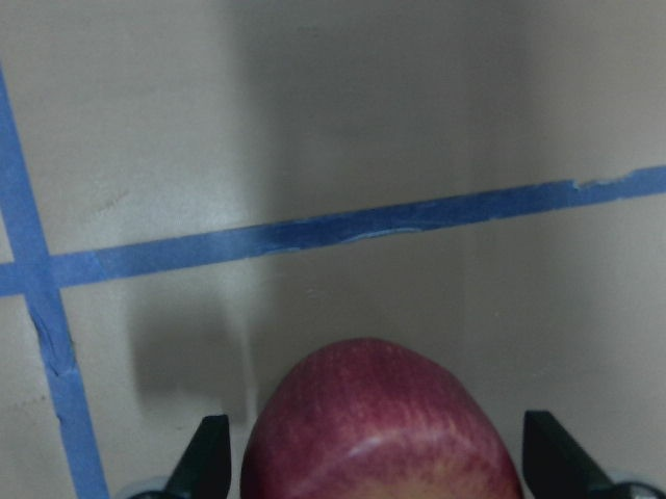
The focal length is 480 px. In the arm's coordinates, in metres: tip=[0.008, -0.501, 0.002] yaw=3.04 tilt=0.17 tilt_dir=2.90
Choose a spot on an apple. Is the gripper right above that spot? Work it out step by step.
Apple: at (381, 425)
Going straight down, the gripper lands at: (373, 424)
Gap right in the image ≈ -0.006 m
Gap up in the image ≈ 0.017 m
Image right, in the arm's axes = (cos(yaw), sin(yaw)) = (cos(3.04), sin(3.04)) = (-0.995, 0.101)
Image up, in the arm's axes = (-sin(yaw), cos(yaw)) = (-0.101, -0.995)
Move = gap right × image right + gap up × image up = -0.006 × (-0.995, 0.101) + 0.017 × (-0.101, -0.995) = (0.004, -0.018) m
Goal = tip + move = (0.008, -0.501) + (0.004, -0.018) = (0.012, -0.519) m
Distance to move = √(0.004² + (-0.018)²) = 0.018 m
Lined up (within 0.02 m)? 0.018 < 0.02, so yes
